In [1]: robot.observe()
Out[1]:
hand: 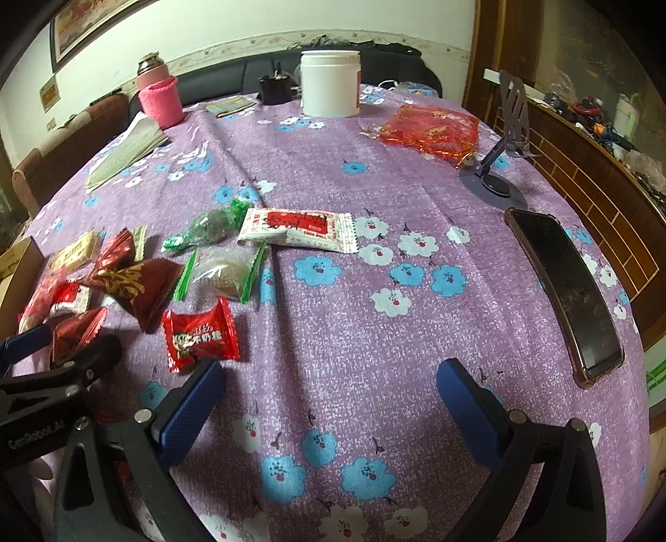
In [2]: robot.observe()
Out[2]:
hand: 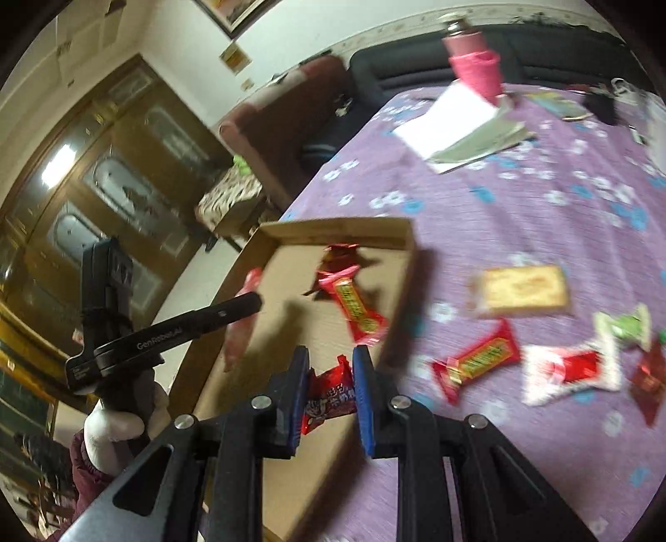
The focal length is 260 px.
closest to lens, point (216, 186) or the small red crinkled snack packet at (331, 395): The small red crinkled snack packet at (331, 395).
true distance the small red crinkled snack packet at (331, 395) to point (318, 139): 136 cm.
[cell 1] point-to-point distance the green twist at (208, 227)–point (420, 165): 20 cm.
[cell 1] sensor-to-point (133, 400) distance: 10 cm.
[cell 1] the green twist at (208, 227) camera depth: 16 cm.
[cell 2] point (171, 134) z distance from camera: 217 cm.
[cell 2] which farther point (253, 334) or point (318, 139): Point (318, 139).
